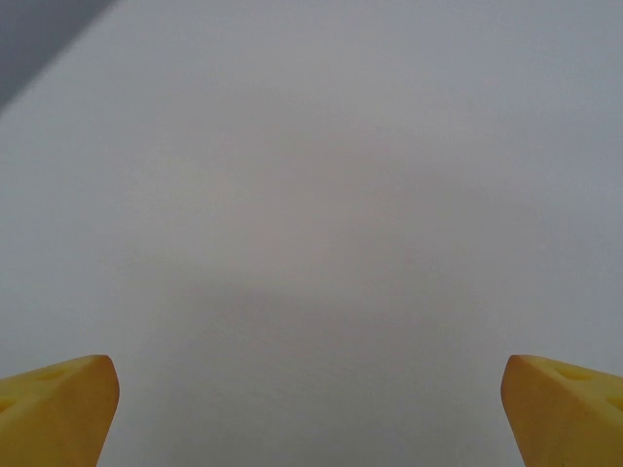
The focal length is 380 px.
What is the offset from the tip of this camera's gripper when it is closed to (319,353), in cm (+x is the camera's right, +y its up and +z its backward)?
(0.3, -1.1, -5.1)

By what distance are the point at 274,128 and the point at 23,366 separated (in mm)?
152

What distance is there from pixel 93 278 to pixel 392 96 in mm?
173

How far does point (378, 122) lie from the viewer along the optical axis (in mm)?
198

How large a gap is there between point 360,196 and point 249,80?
103 mm

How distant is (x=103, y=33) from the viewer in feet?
0.84

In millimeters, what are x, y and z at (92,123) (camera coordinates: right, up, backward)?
(-121, 62, -214)

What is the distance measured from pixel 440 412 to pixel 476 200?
9.1 cm

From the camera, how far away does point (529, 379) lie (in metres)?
0.08

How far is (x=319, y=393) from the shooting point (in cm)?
13.7

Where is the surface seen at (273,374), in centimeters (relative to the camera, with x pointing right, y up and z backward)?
(-1.3, -5.2, -14.1)

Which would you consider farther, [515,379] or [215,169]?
[215,169]

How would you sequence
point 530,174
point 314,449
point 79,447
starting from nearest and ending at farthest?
point 79,447 → point 314,449 → point 530,174

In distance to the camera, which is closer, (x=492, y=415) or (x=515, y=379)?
(x=515, y=379)

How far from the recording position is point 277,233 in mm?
170

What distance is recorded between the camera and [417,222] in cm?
16.7

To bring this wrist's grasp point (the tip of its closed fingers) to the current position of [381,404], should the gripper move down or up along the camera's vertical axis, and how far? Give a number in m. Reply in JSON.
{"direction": "down", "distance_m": 0.025}

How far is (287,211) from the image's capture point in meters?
0.17

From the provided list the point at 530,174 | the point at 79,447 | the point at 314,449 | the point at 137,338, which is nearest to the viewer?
the point at 79,447

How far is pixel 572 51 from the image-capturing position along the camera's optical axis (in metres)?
0.21

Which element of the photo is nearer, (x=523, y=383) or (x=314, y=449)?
(x=523, y=383)

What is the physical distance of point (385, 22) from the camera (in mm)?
238

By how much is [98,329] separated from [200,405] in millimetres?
54

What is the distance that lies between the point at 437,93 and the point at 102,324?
0.20 meters

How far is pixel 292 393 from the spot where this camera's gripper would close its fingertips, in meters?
0.05

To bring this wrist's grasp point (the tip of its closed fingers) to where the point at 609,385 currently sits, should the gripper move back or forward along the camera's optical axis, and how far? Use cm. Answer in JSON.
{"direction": "back", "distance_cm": 1.9}

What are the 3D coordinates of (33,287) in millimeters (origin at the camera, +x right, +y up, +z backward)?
(-121, -24, -166)
